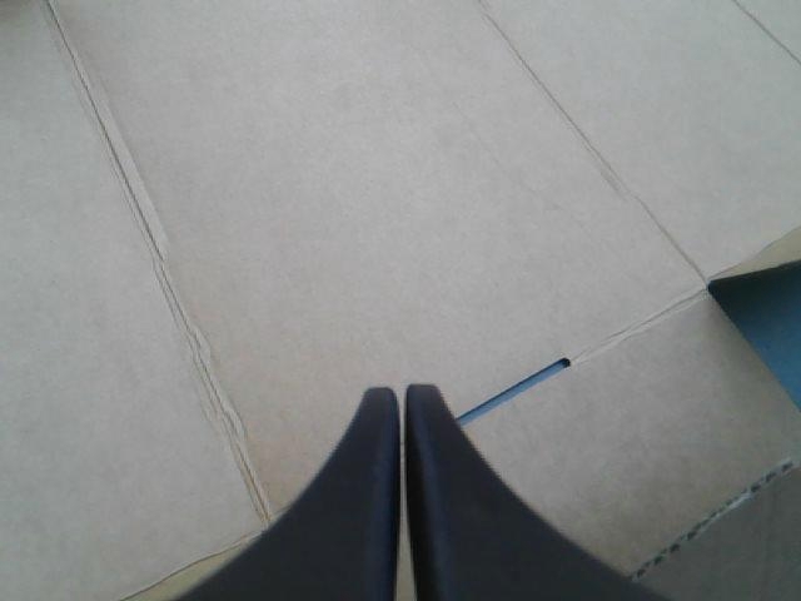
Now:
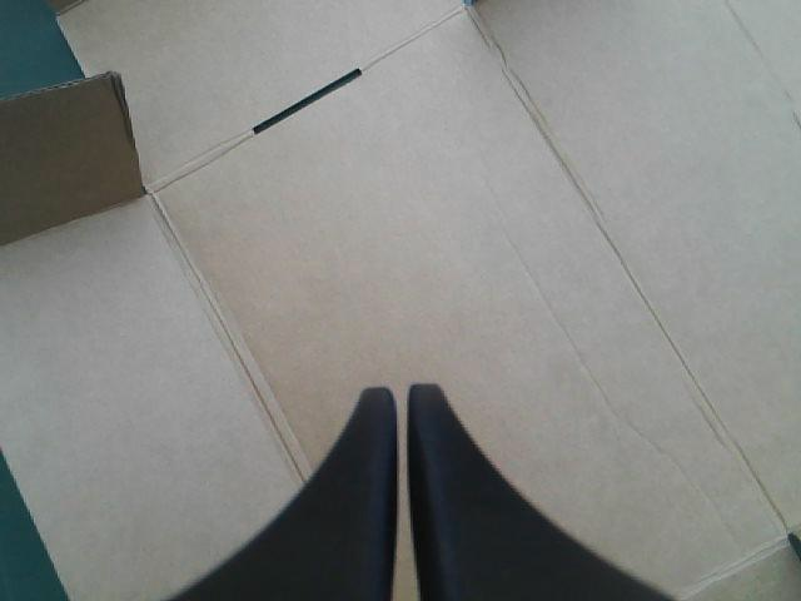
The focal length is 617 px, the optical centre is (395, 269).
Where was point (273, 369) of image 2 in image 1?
[128, 142]
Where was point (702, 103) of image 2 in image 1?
out of view
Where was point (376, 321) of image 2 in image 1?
[250, 98]
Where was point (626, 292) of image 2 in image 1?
[514, 73]
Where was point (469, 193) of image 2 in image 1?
out of view
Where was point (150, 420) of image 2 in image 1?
out of view
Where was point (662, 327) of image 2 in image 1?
[552, 102]
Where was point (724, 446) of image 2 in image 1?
[624, 209]
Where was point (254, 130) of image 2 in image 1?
out of view
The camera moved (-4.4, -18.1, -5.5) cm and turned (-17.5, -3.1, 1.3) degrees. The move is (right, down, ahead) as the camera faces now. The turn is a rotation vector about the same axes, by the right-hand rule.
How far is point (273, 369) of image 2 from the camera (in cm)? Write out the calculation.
Match in image 1: (128, 142)
Lens distortion: small
With the camera's turn undone = (128, 142) rotated by (17.5, 3.1, -1.3) degrees = (133, -62)
Parallax in y = -62 − 369 = -431 px
Pixels from centre = -62 − 269 = -331 px
Depth = (focal length × move down − pixels from centre × move ahead) / parallax = (617 × (-18.1) − (-331) × (-5.5)) / (-431) = (-11167.7 − 1820.5) / (-431) = -12988.2 / (-431) = 30.1 cm
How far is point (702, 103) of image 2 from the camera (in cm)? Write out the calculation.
Match in image 1: out of view, so can't triangulate
Depth ≈ 29.8 cm
